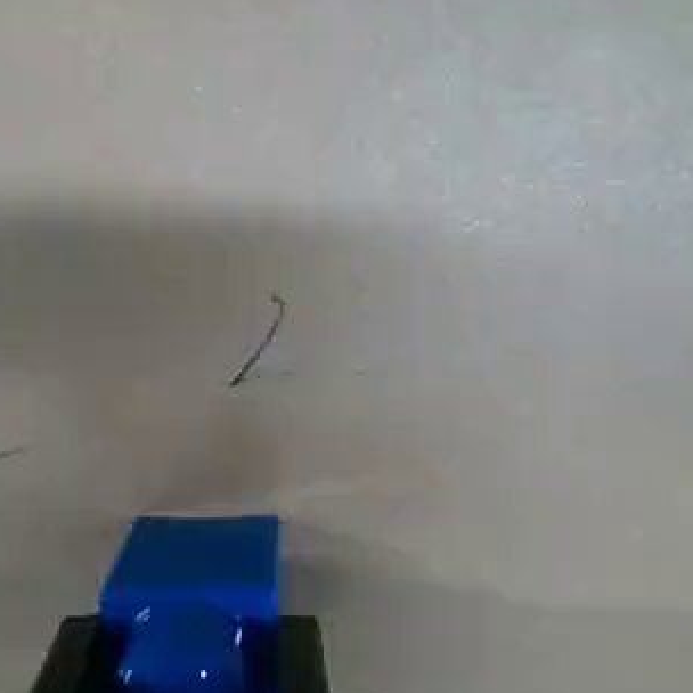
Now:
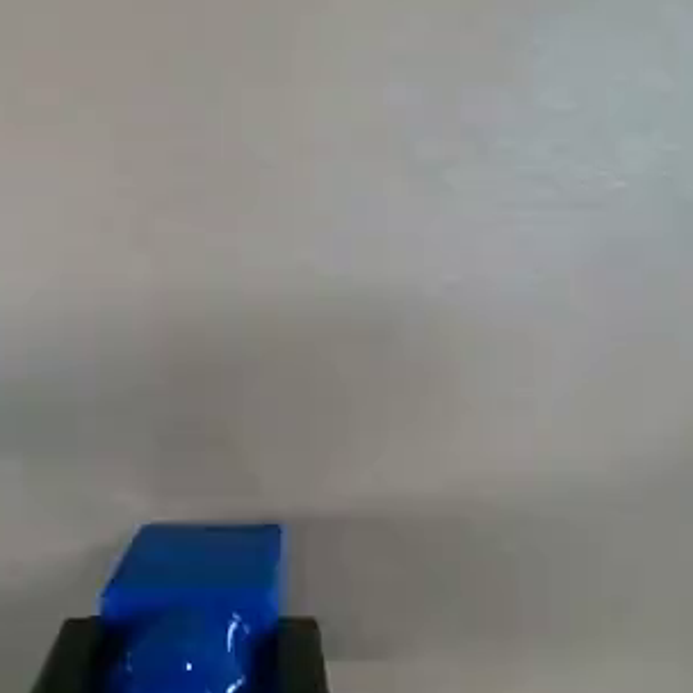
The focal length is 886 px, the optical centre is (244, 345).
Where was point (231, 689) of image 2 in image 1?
moved
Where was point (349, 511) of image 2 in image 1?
out of view
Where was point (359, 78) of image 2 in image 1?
out of view
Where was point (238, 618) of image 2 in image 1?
moved
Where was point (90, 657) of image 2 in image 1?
on the gripper
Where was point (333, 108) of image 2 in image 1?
out of view
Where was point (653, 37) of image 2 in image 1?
out of view
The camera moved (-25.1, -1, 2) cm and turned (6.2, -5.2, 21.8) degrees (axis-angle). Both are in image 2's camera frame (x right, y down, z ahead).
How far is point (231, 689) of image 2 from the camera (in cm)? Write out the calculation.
Match in image 1: it moved, so can't triangulate
Estimated depth ≈ 13.3 cm
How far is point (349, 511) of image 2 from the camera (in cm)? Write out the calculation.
Match in image 1: out of view, so can't triangulate
Estimated depth ≈ 18.6 cm
